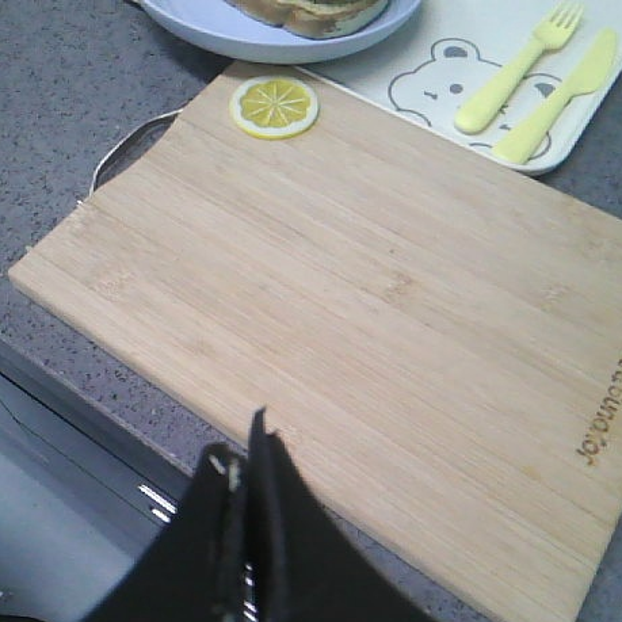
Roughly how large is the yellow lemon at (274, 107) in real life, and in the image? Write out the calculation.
Physical size ≈ 5.8 cm
Edge pixels: (229, 107), (317, 107)
Size in pixels = 317 - 229 = 88 px
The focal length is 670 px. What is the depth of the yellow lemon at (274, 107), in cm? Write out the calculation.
Distance from the camera = focal length · physical size / size in pixels = 670 · 5.8 / 88 = 44.2 cm
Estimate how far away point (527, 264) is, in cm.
37.9
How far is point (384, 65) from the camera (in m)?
0.485
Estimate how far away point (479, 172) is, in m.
0.414
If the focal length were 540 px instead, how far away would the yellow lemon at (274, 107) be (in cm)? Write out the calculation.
Distance from the camera = focal length · physical size / size in pixels = 540 · 5.8 / 88 = 35.6 cm
